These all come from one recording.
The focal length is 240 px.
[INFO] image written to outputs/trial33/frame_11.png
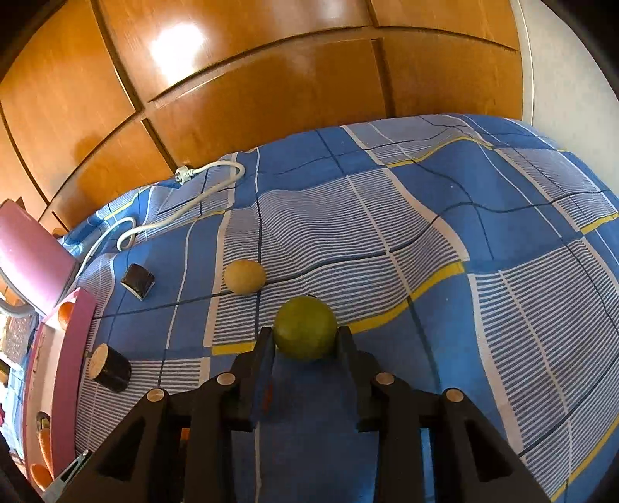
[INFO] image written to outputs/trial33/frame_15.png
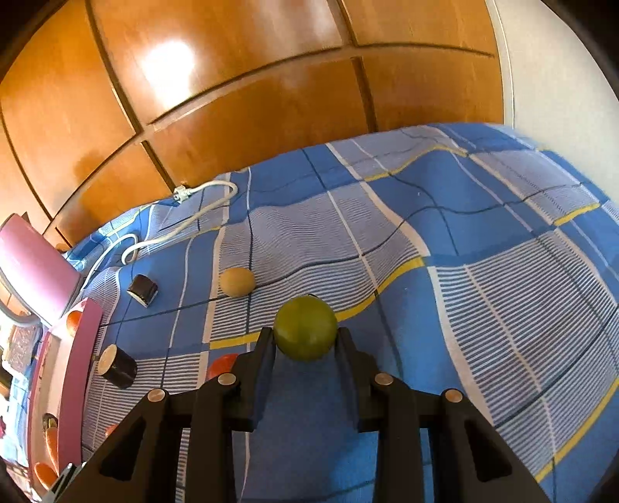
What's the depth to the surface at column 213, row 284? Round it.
Around 21 cm.

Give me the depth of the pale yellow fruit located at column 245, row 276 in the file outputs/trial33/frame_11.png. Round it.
It's roughly 15 cm from the lens.

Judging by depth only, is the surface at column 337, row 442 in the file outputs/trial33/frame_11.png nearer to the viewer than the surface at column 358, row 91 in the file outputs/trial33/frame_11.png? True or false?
True

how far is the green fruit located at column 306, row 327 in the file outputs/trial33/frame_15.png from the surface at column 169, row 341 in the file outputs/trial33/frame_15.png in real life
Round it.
Around 14 cm.

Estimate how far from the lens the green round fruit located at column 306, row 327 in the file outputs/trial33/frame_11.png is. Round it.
Roughly 11 cm from the viewpoint.

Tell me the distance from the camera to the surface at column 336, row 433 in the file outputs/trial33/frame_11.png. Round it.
9 cm.

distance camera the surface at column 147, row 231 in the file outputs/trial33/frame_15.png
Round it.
It's 34 cm away.

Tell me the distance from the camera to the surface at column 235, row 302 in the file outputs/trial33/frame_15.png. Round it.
The depth is 19 cm.

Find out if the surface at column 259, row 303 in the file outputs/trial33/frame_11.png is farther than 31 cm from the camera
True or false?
False

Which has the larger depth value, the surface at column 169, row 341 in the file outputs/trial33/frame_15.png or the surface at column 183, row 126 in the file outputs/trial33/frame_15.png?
the surface at column 183, row 126 in the file outputs/trial33/frame_15.png

